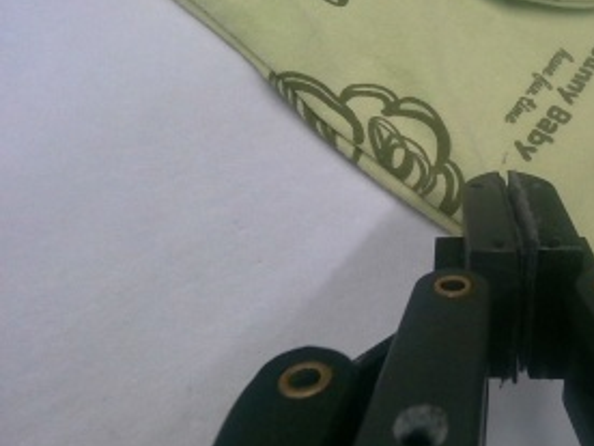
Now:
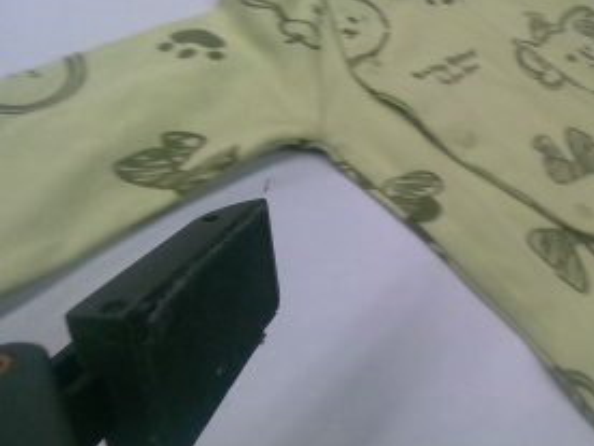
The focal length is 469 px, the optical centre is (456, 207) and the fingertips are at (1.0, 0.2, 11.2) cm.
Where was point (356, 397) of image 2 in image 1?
out of view
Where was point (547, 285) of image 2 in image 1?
out of view
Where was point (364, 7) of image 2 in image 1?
out of view
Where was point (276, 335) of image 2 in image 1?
out of view
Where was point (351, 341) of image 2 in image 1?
out of view
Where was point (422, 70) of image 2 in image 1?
out of view
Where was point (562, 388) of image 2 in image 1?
[285, 102]
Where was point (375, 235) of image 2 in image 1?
out of view
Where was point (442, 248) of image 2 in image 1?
out of view
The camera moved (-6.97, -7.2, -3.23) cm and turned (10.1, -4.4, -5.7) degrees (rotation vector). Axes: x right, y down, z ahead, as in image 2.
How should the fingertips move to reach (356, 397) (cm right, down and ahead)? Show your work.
Same point in image 1: out of view, so can't triangulate
Estimated depth ≈ 14.5 cm
Right of the camera = (x - centre x) · depth / focal length = (356 - 456) · 14.5 / 469 = -3.1 cm
Down from the camera = (y - centre y) · depth / focal length = (397 - 207) · 14.5 / 469 = 5.9 cm
From the fingertips = (right, down, depth) - fingertips = (-3.1, 5.9, 14.5) - (1.0, 0.2, 11.2) = (-4.1, 5.7, 3.3) cm
If I closed now, would that point be between the fingertips? no
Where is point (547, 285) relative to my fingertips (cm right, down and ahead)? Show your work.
Same point in image 1: out of view, so can't triangulate
Estimated depth ≈ 18.1 cm
Right of the camera = (x - centre x) · depth / focal length = (547 - 456) · 18.1 / 469 = 3.5 cm
Down from the camera = (y - centre y) · depth / focal length = (285 - 207) · 18.1 / 469 = 3.0 cm
From the fingertips = (right, down, depth) - fingertips = (3.5, 3.0, 18.1) - (1.0, 0.2, 11.2) = (2.5, 2.8, 6.9) cm
If I closed now, would that point be between the fingertips? no
